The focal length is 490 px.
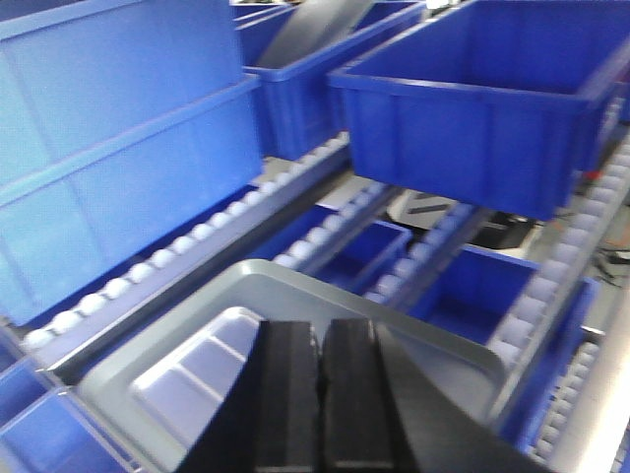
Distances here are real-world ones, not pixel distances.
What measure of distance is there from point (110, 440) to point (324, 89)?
60.9 centimetres

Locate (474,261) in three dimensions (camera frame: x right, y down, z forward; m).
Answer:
(0.388, 0.099, 1.179)

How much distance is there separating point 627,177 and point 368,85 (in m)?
0.410

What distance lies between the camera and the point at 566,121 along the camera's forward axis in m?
0.536

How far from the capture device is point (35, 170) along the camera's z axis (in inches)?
20.98

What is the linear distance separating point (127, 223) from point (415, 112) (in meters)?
0.407

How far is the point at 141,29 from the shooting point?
1.854 ft

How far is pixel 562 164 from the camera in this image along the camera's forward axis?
0.568 metres

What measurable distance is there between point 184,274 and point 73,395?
193 millimetres

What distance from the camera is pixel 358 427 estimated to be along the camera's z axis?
79mm

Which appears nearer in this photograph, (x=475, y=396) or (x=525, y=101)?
(x=475, y=396)

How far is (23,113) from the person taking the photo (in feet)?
1.650

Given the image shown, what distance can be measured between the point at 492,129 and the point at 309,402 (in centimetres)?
57.4

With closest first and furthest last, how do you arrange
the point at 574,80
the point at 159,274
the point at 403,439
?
the point at 403,439
the point at 159,274
the point at 574,80

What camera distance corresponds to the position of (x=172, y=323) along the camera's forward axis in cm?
55.4

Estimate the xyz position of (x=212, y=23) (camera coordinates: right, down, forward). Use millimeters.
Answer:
(-132, -256, 635)

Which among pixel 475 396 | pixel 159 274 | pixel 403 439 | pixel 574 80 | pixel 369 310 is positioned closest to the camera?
pixel 403 439

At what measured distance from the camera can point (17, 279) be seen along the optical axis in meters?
0.554

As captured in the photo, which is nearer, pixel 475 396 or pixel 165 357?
pixel 475 396

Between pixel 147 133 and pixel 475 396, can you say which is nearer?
pixel 475 396

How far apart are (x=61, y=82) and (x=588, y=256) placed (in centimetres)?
64.2

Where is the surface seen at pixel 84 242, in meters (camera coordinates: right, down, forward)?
(-0.282, 0.027, 0.600)

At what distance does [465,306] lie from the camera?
133.6 cm
